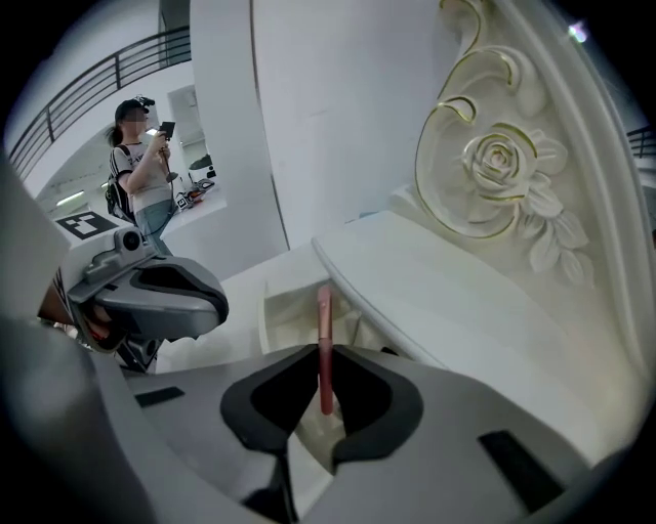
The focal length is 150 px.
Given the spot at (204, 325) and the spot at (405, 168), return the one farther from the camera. spot at (405, 168)
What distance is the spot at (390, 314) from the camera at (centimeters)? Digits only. 9.6
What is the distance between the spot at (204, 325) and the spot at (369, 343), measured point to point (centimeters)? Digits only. 15.6
